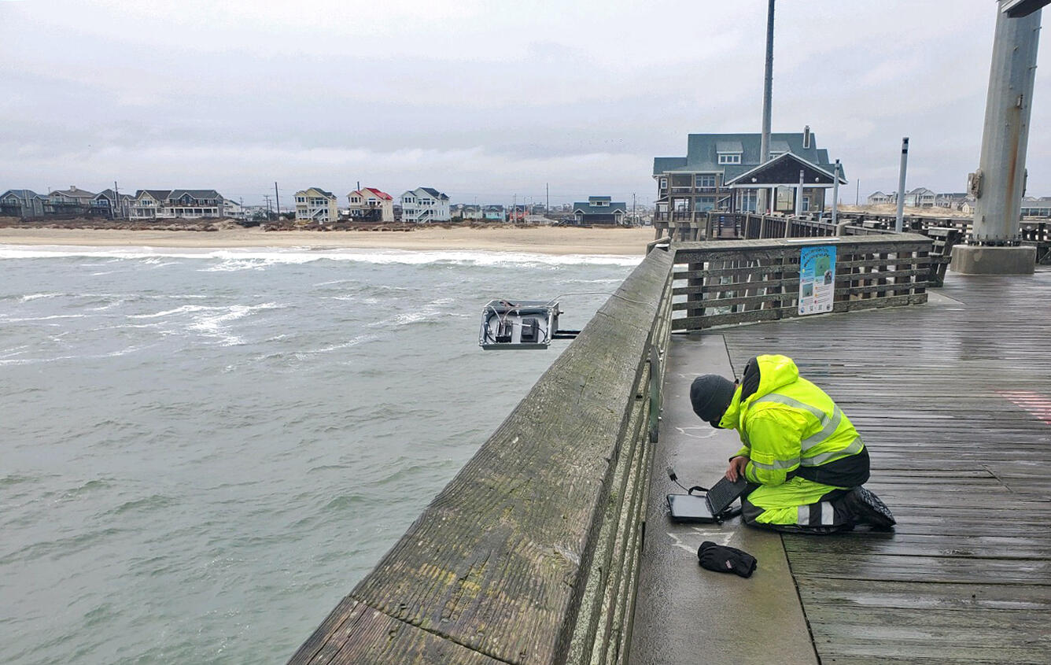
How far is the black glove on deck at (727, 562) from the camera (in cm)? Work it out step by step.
Edge pixels: (696, 552), (757, 568)
Real size: about 28.6 cm
Size in pixels = sqrt((757 - 696)^2 + (568 - 552)^2) = 63 px
Focal length: about 750 px
Distance from the camera = focal length * real size / size in pixels = 750 * 28.6 / 63 = 340.5 cm
